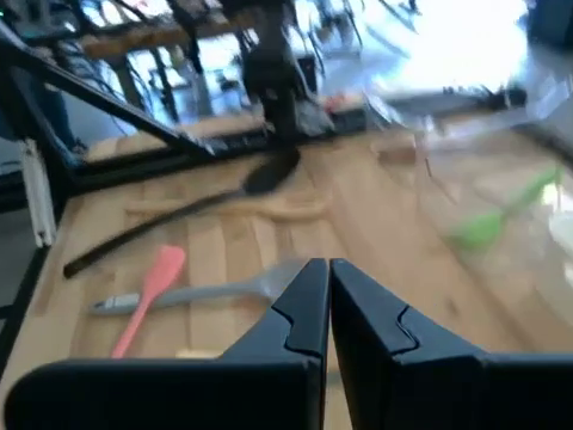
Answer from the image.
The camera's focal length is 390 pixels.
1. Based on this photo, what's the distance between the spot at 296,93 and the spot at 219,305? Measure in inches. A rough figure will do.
Approx. 14in.
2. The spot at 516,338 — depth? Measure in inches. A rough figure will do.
Approx. 14in.
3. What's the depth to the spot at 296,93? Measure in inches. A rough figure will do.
Approx. 24in.
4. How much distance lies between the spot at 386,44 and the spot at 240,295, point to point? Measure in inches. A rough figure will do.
Approx. 147in.
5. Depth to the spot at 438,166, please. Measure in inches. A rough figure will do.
Approx. 22in.
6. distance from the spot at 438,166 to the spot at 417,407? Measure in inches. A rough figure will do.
Approx. 22in.
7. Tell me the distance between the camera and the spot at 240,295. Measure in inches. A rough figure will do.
Approx. 17in.
